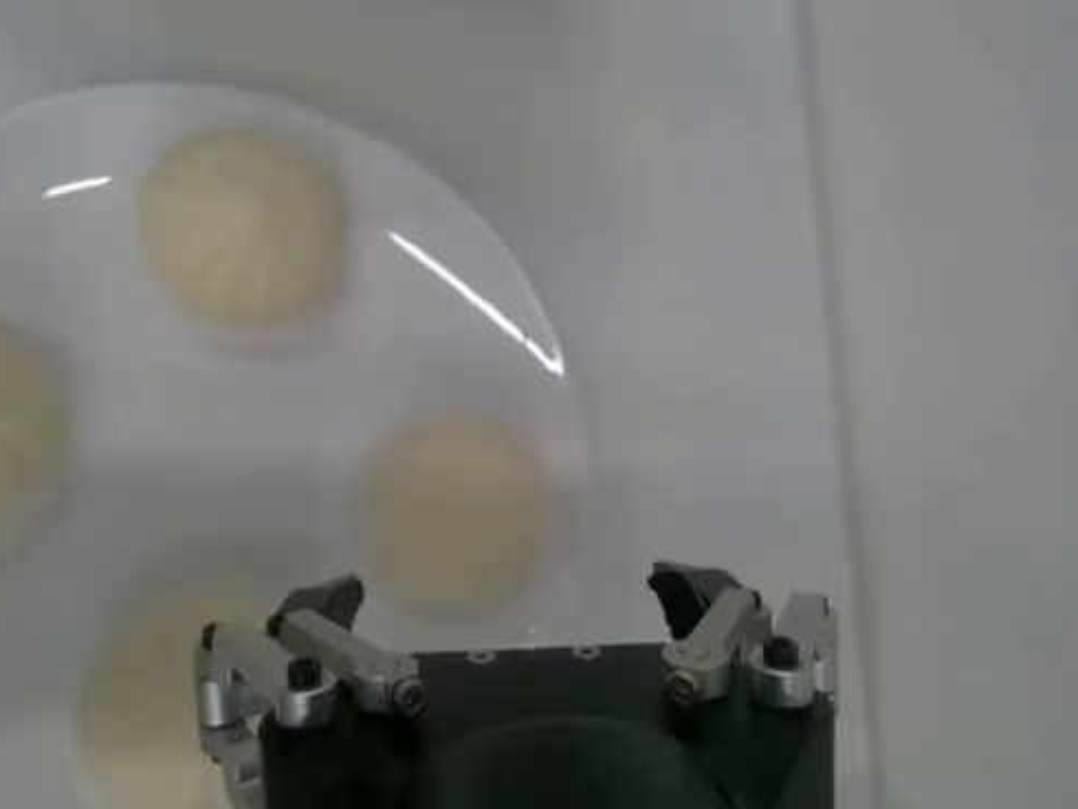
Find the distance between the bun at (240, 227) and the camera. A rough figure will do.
12 in
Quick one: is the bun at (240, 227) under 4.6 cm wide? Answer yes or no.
no
